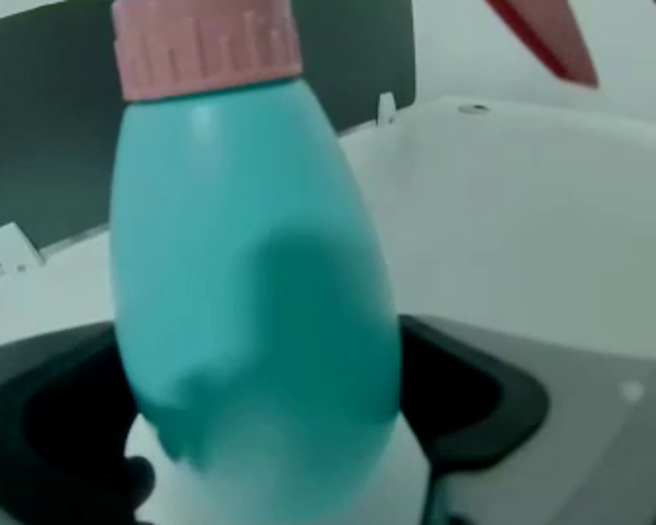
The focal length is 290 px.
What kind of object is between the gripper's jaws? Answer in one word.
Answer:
Bottle
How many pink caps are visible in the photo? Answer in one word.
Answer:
One
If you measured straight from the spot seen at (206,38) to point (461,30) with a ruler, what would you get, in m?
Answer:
Approx. 0.768 metres.
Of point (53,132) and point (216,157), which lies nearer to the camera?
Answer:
Point (216,157).
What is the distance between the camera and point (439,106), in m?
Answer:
Approx. 0.560 metres.
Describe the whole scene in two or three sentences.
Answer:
A teal bottle with a pink cap is held between the black jaws of a gripper, close to the camera. Behind it is a smooth white surface that looks like a basin or tub, with a dark grey panel at the upper left. Part of a red object shows at the top right.
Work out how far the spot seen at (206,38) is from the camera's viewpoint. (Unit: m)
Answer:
Approx. 0.048 metres.
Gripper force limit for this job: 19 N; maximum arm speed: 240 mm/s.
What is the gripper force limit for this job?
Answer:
The gripper force limit is 19 N.
